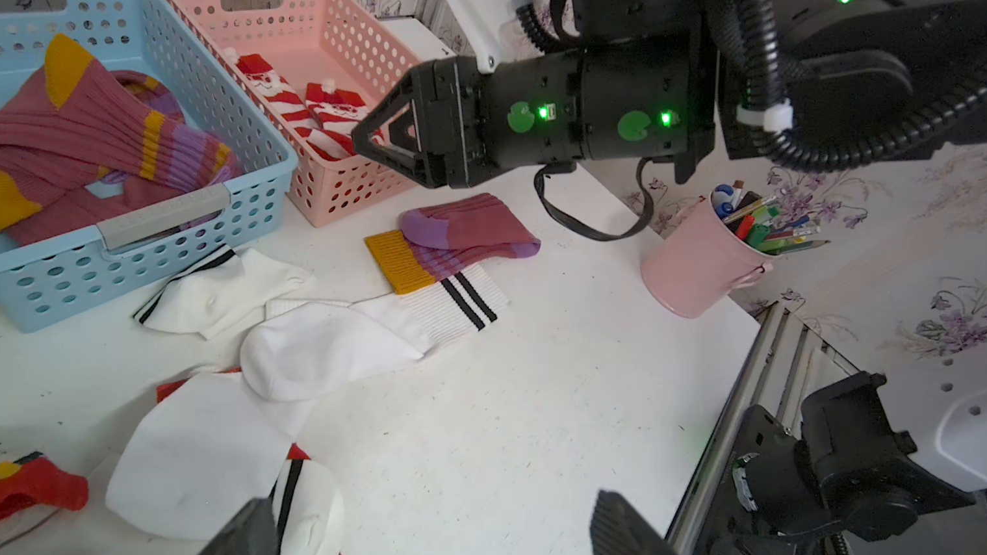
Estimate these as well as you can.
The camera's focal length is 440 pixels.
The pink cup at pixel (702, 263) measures 11.0 cm across.
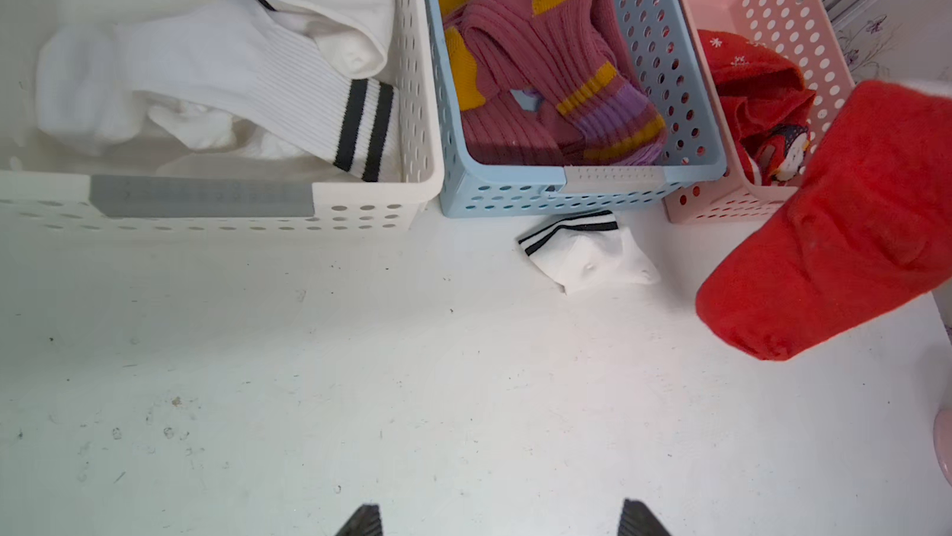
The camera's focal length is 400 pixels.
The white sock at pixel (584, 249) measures 5.5 cm across.
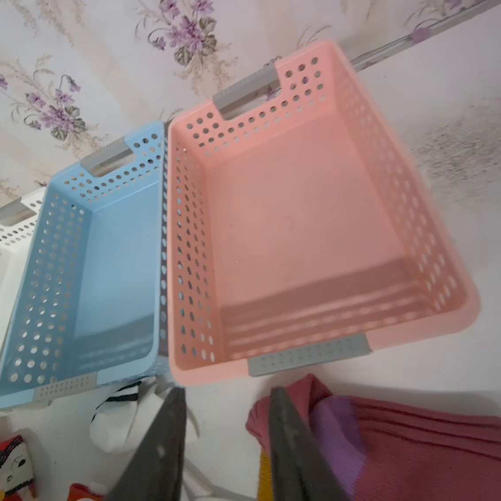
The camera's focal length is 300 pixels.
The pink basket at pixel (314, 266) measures 21.4 cm across.
